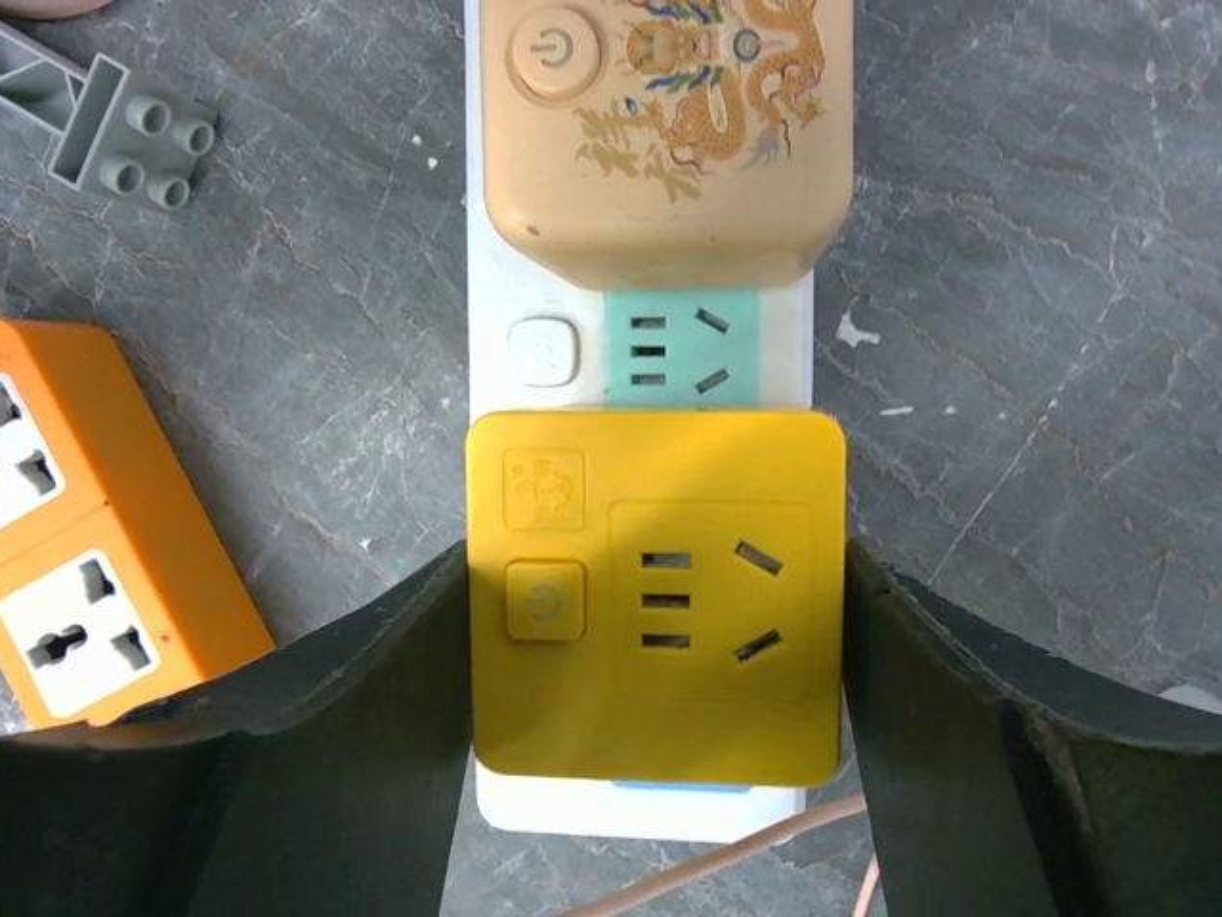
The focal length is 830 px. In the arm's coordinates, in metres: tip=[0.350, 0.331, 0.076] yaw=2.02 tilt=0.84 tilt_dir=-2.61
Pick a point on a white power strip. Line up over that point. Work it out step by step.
White power strip: at (522, 352)
Going straight down, the gripper lands at: (661, 553)
Error right in the picture: about -0.035 m
Error up in the picture: about 0.039 m
Picture right, in the arm's axes = (cos(yaw), sin(yaw)) = (cos(2.02), sin(2.02)) = (-0.434, 0.901)
Picture up, in the arm's axes = (-sin(yaw), cos(yaw)) = (-0.901, -0.434)
Move = error right * picture right + error up * picture up = -0.035 * (-0.434, 0.901) + 0.039 * (-0.901, -0.434) = (-0.020, -0.048) m
New position = tip + move = (0.350, 0.331) + (-0.020, -0.048) = (0.330, 0.283) m
Distance to move = sqrt((-0.020)^2 + (-0.048)^2) = 0.052 m
Lined up to begin with (within 0.02 m)? 0.052 >= 0.02, so no
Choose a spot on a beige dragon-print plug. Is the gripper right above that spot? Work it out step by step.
Beige dragon-print plug: at (667, 134)
Going straight down, the gripper lands at: (661, 553)
Error right in the picture: about 0.004 m
Error up in the picture: about 0.066 m
Picture right, in the arm's axes = (cos(yaw), sin(yaw)) = (cos(2.02), sin(2.02)) = (-0.434, 0.901)
Picture up, in the arm's axes = (-sin(yaw), cos(yaw)) = (-0.901, -0.434)
Move = error right * picture right + error up * picture up = 0.004 * (-0.434, 0.901) + 0.066 * (-0.901, -0.434) = (-0.061, -0.025) m
New position = tip + move = (0.350, 0.331) + (-0.061, -0.025) = (0.289, 0.306) m
Distance to move = sqrt((-0.061)^2 + (-0.025)^2) = 0.066 m
Lined up (within 0.02 m)? 0.066 >= 0.02, so no
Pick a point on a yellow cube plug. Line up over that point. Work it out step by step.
Yellow cube plug: at (686, 480)
Going straight down, the gripper lands at: (661, 553)
Error right in the picture: about 0.006 m
Error up in the picture: about 0.015 m
Picture right, in the arm's axes = (cos(yaw), sin(yaw)) = (cos(2.02), sin(2.02)) = (-0.434, 0.901)
Picture up, in the arm's axes = (-sin(yaw), cos(yaw)) = (-0.901, -0.434)
Move = error right * picture right + error up * picture up = 0.006 * (-0.434, 0.901) + 0.015 * (-0.901, -0.434) = (-0.016, -0.001) m
New position = tip + move = (0.350, 0.331) + (-0.016, -0.001) = (0.334, 0.330) m
Distance to move = sqrt((-0.016)^2 + (-0.001)^2) = 0.016 m
Lined up to begin with (within 0.02 m)? 0.016 < 0.02, so yes
